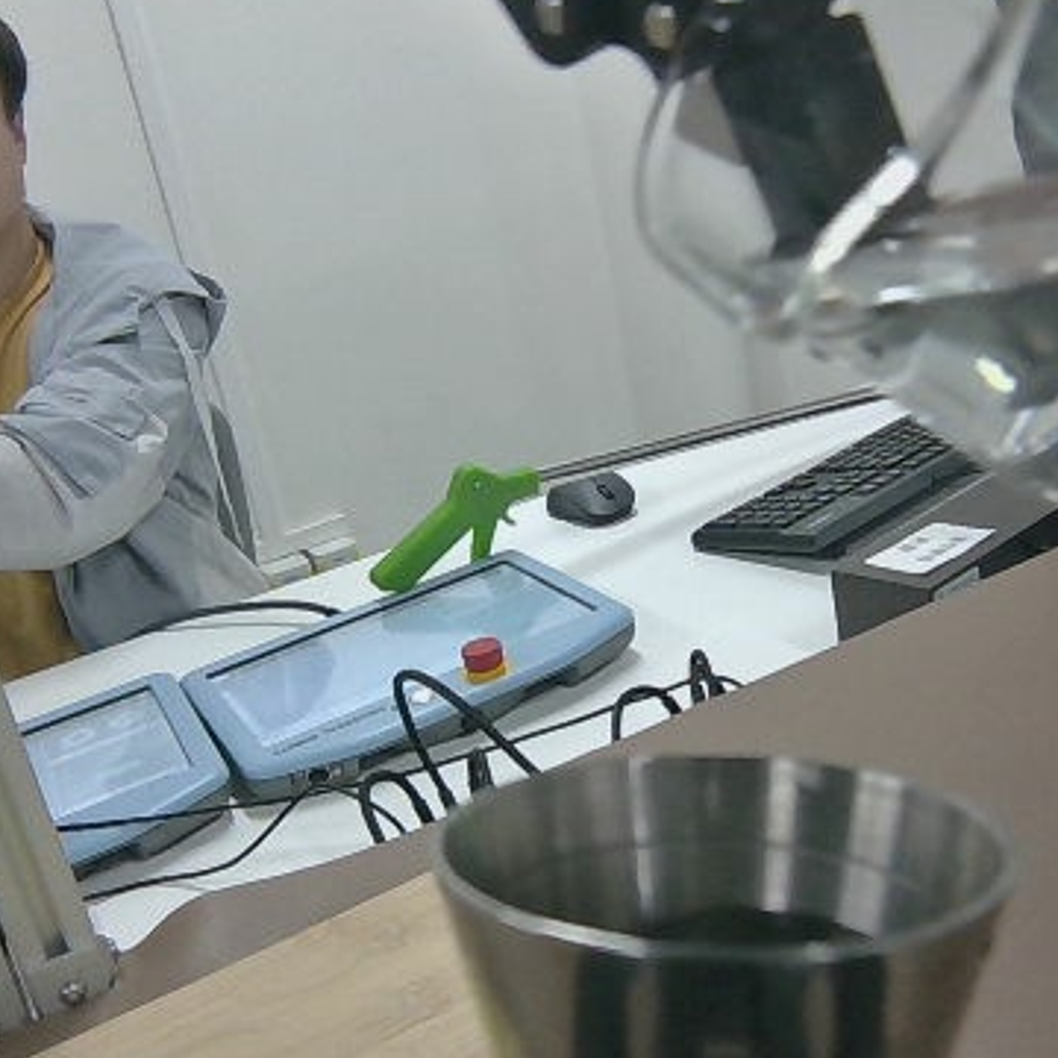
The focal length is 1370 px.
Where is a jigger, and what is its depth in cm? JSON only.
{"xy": [724, 953], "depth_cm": 9.4}
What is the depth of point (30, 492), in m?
1.155
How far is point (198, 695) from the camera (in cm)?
100.3
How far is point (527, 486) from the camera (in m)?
1.145
